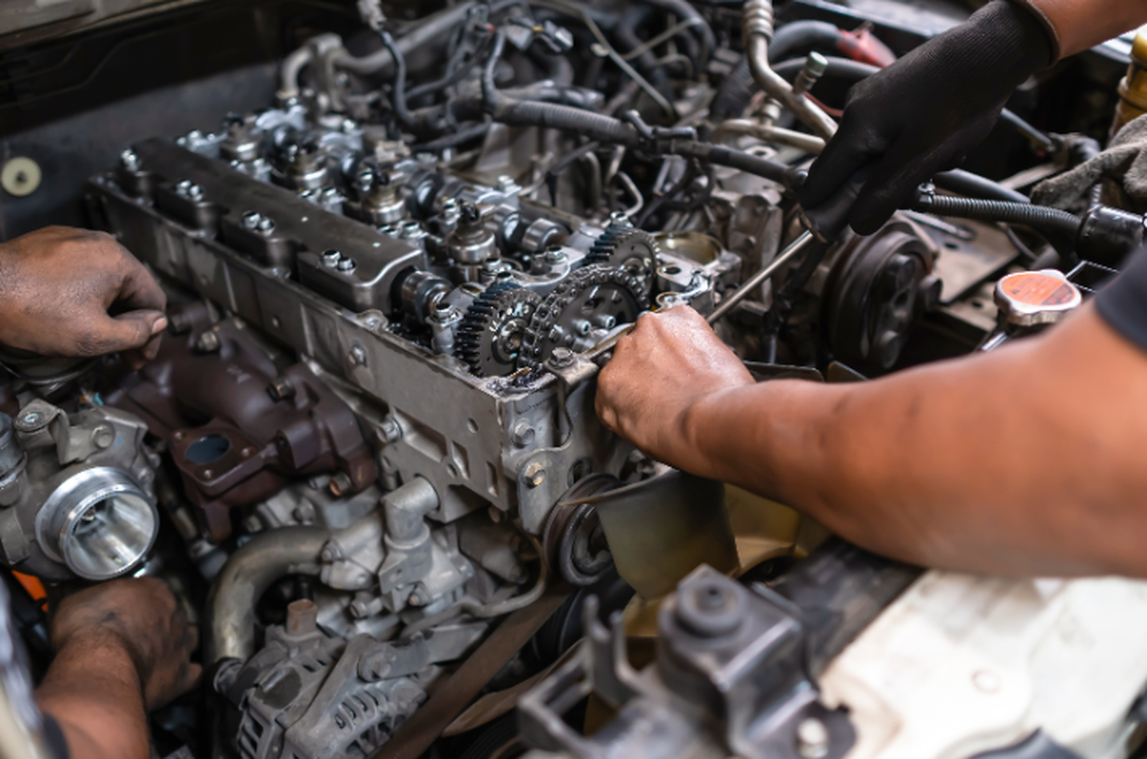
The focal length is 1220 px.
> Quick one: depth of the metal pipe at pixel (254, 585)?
33.9 inches.
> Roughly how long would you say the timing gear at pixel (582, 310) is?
3.5 inches.
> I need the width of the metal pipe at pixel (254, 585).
1.3 inches.
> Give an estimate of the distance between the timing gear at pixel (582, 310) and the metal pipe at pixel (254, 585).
12.2 inches.
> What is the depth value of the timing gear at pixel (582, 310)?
30.6 inches.
